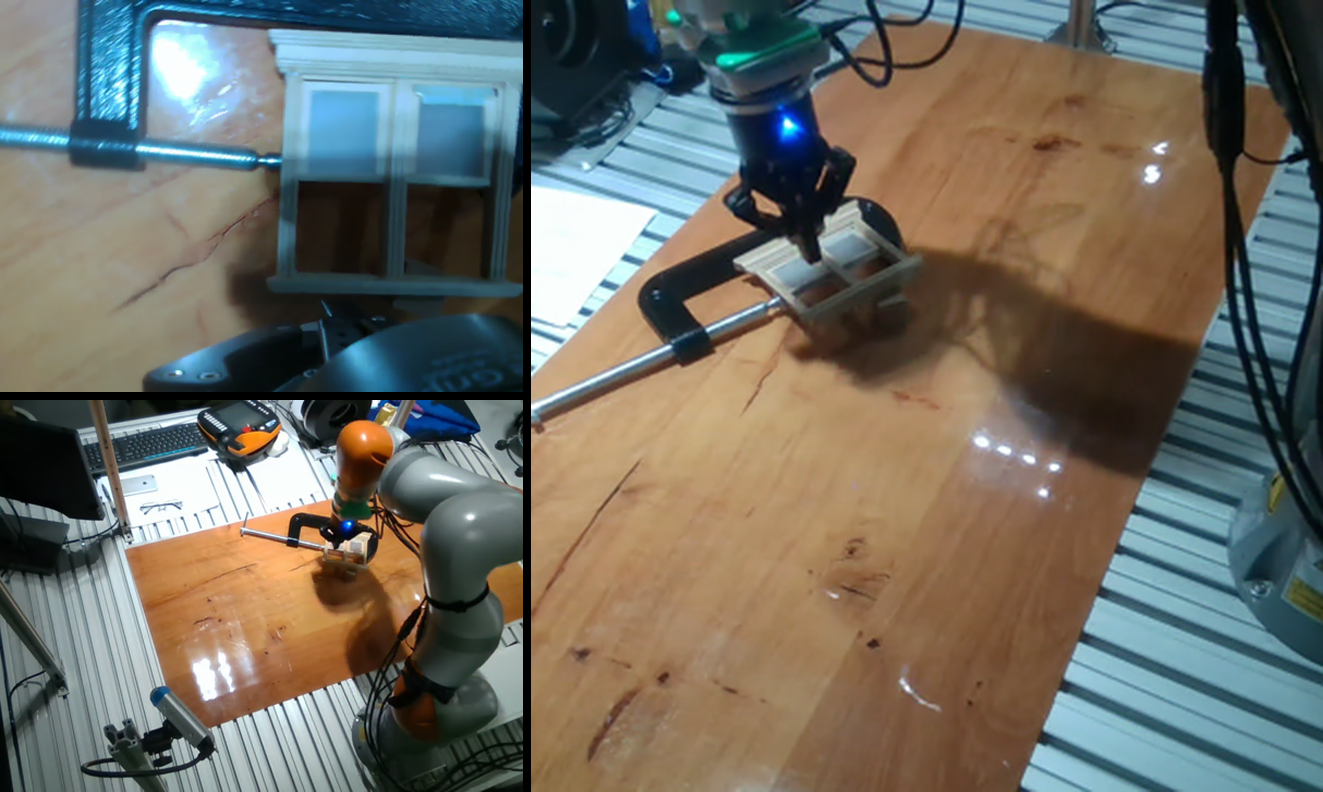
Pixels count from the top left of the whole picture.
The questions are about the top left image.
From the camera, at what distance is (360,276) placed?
289 mm

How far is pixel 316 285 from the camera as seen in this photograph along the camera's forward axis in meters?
0.281

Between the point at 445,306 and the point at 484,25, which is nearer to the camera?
the point at 484,25

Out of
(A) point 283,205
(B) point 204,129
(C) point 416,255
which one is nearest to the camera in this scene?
(A) point 283,205

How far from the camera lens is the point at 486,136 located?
0.964 ft

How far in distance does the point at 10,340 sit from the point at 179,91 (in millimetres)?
193

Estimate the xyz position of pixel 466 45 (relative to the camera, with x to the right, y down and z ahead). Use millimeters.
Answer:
(114, -84, 279)

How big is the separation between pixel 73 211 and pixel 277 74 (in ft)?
0.503

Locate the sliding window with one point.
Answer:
(400, 164)

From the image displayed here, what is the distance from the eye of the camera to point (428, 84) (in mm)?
288

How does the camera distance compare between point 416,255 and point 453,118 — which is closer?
point 453,118

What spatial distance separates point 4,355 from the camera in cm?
31.7

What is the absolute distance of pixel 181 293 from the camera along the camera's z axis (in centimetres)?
32.0

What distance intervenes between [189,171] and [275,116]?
6.4 cm

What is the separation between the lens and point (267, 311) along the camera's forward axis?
0.326 metres

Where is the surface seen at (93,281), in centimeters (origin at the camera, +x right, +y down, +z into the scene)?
(-10.8, 5.5, 31.5)

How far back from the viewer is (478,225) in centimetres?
32.9

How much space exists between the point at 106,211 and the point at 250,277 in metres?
0.101
